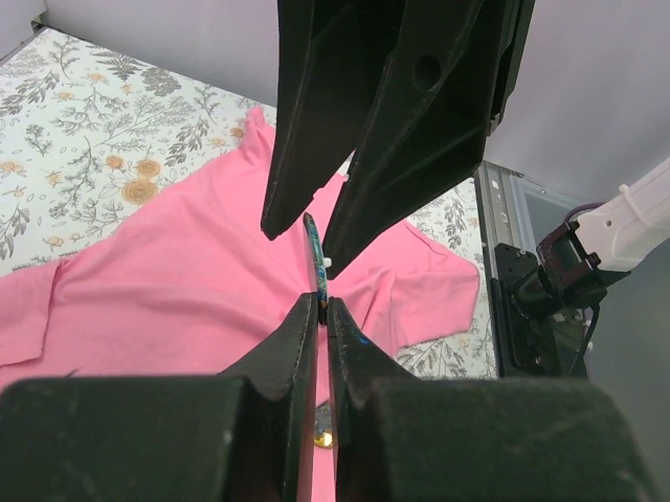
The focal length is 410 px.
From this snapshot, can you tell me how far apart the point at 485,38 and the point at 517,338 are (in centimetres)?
48.2

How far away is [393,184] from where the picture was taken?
0.489 ft

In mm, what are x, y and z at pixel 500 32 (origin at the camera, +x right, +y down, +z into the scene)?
(50, -64, 117)

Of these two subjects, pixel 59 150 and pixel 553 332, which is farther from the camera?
pixel 553 332

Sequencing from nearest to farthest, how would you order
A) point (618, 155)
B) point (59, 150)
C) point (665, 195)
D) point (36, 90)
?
point (665, 195), point (59, 150), point (36, 90), point (618, 155)

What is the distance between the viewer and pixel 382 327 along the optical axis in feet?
1.383

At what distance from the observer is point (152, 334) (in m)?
0.394

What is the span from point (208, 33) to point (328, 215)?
340 millimetres

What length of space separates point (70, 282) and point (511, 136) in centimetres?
67.8

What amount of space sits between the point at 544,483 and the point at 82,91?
664mm

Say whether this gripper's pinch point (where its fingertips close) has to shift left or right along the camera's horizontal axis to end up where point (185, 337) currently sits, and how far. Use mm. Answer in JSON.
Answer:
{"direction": "left", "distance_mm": 137}

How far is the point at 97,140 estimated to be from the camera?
0.508 meters

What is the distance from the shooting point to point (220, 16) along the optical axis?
59.2 centimetres

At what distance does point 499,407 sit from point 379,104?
11.1 centimetres

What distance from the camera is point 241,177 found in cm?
54.1

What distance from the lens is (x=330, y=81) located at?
15.0cm

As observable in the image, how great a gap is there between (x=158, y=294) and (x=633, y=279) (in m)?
0.738

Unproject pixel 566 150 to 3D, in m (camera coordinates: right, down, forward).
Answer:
(0.414, -0.181, 0.701)

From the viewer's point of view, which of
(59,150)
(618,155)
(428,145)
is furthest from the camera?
(618,155)

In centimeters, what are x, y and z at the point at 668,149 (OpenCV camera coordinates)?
(56.4, -17.5, 67.0)

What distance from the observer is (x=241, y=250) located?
474 mm

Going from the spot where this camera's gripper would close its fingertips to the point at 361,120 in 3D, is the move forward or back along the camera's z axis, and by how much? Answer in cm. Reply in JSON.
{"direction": "forward", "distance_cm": 3.2}

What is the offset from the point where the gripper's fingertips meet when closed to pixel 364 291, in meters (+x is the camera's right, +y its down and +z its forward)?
(0.040, 0.019, 0.263)

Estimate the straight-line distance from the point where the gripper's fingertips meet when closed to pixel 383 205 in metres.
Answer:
0.043

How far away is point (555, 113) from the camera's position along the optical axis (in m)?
0.652

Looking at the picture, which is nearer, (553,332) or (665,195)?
(665,195)

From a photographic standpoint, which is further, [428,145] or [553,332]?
[553,332]
